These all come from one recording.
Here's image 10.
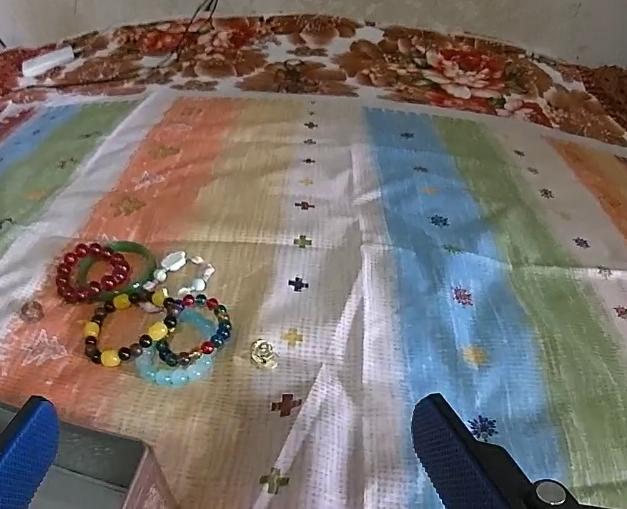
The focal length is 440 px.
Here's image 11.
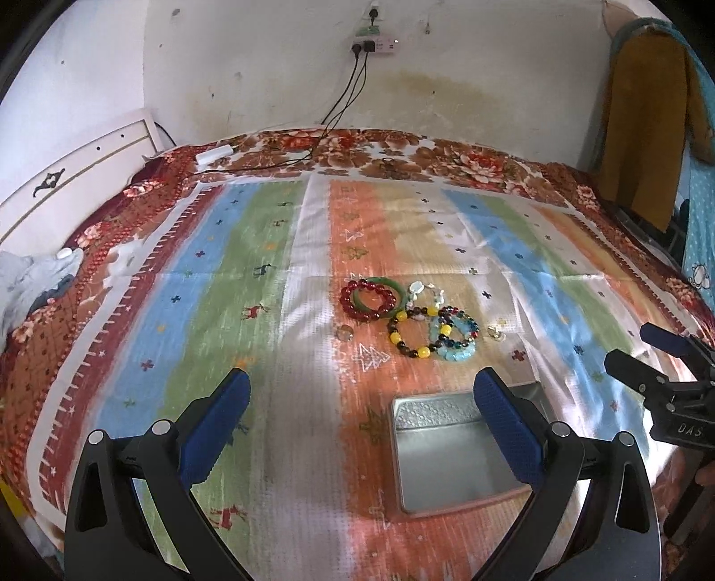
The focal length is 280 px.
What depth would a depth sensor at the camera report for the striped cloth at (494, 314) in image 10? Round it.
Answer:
About 14 inches
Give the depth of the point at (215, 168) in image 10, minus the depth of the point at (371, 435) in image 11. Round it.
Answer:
11 inches
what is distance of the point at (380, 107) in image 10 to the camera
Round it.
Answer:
About 28 inches
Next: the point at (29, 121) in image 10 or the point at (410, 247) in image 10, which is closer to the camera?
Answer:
The point at (410, 247) in image 10
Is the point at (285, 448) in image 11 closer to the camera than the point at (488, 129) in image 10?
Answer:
Yep
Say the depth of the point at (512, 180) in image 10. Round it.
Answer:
About 22 inches
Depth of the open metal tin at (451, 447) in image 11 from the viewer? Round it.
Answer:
About 9 inches
